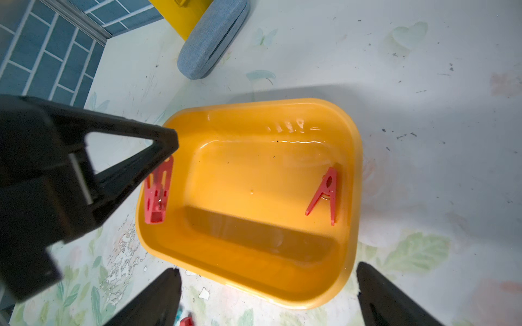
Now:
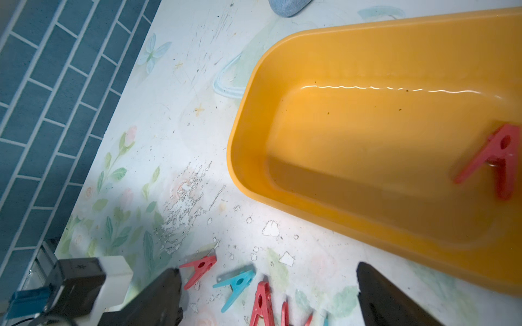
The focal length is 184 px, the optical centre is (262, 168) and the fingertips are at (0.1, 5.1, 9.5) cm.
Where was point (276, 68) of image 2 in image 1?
[184, 132]
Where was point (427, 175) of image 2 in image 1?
[291, 210]
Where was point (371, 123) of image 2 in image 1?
[256, 170]
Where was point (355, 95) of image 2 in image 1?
[244, 147]
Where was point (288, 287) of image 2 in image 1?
[206, 318]
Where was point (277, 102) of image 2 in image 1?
[189, 157]
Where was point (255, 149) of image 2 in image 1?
[173, 203]
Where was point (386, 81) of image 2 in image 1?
[262, 135]
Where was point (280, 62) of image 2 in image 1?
[185, 128]
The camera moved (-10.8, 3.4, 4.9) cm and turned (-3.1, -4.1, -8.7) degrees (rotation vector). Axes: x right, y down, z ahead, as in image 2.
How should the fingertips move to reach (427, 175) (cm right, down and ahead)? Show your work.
Match in image 1: (291, 210)
Lens distortion: small
Without the rotation = (291, 210) rotated by (3.1, 4.1, 8.7) degrees = (298, 205)
Shift in x = 298 - 427 = -129 px
Pixels from centre = 298 - 262 = 36 px
Depth = (focal length * move right - pixels from centre * move ahead) / shift = (184 * (-10.8) - 36 * 4.9) / (-129) = (-1987.2 - 176.4) / (-129) = -2163.6 / (-129) = 16.8 cm
Right of the camera = (x - centre x) * depth / focal length = (427 - 262) * 16.8 / 184 = 15.1 cm
Down from the camera = (y - centre y) * depth / focal length = (175 - 168) * 16.8 / 184 = 0.6 cm
From the fingertips = (right, down, depth) - fingertips = (15.1, 0.6, 16.8) - (0.1, 5.1, 9.5) = (15.0, -4.5, 7.3) cm
If I closed now, would that point be between the fingertips? no
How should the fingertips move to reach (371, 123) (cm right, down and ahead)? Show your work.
Match in image 1: (256, 170)
Lens distortion: small
Without the rotation = (256, 170) rotated by (3.1, 4.1, 8.7) degrees = (270, 160)
Shift in x = 270 - 371 = -101 px
Pixels from centre = 270 - 262 = 8 px
Depth = (focal length * move right - pixels from centre * move ahead) / shift = (184 * (-10.8) - 8 * 4.9) / (-101) = (-1987.2 - 39.2) / (-101) = -2026.4 / (-101) = 20.1 cm
Right of the camera ≈ 11.8 cm
Down from the camera ≈ -4.6 cm
From the fingertips = (right, down, depth) - fingertips = (11.8, -4.6, 20.1) - (0.1, 5.1, 9.5) = (11.7, -9.7, 10.6) cm
If I closed now, would that point be between the fingertips? no
